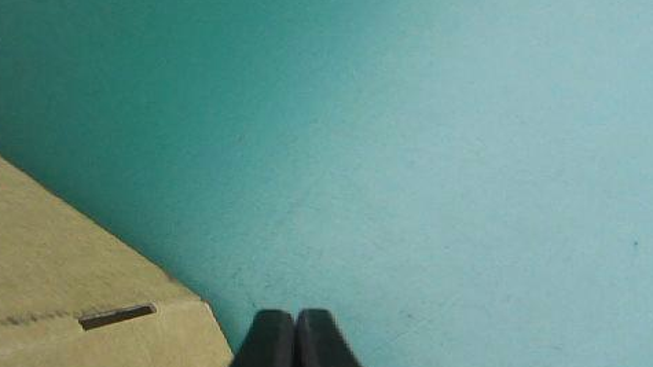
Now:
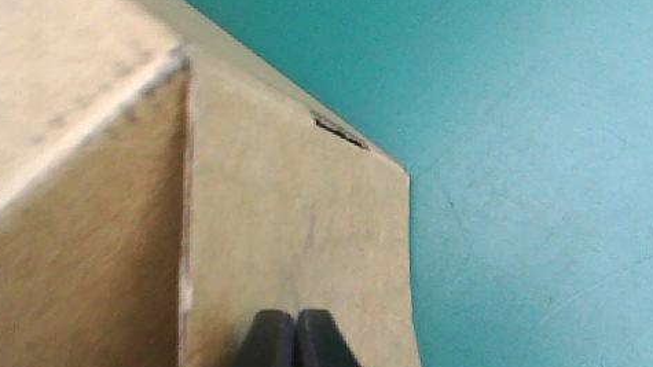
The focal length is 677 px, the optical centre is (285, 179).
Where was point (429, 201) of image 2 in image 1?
[236, 302]
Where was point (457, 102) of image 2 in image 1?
[253, 221]
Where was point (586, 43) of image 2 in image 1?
[342, 173]
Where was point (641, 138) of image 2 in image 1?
[384, 243]
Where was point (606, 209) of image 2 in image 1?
[366, 298]
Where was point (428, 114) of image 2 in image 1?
[231, 232]
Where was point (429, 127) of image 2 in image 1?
[233, 241]
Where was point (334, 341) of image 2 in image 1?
on the gripper
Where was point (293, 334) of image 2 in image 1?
on the gripper
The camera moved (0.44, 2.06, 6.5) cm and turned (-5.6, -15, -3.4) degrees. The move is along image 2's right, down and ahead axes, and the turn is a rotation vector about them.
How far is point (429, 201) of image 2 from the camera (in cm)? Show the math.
Same point in image 1: (236, 302)
Lens distortion: small
Without the rotation = (236, 302) rotated by (5.6, 15, 3.4) degrees = (409, 238)
Shift in y = 238 − 201 = 37 px
Pixels from centre = 238 − 179 = 59 px
Depth = (focal length × move down − pixels from centre × move ahead) ÷ shift = (677 × 2.06 − 59 × 6.5) ÷ 37 = (1394.62 − 383.5) ÷ 37 = 1011.12 ÷ 37 = 27.3 cm
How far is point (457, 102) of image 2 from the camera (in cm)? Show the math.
Same point in image 1: (253, 221)
Lens distortion: small
Without the rotation = (253, 221) rotated by (5.6, 15, 3.4) degrees = (432, 158)
Shift in y = 158 − 102 = 56 px
Pixels from centre = 158 − 179 = -21 px
Depth = (focal length × move down − pixels from centre × move ahead) ÷ shift = (677 × 2.06 − (-21) × 6.5) ÷ 56 = (1394.62 − (-136.5)) ÷ 56 = 1531.12 ÷ 56 = 27.3 cm
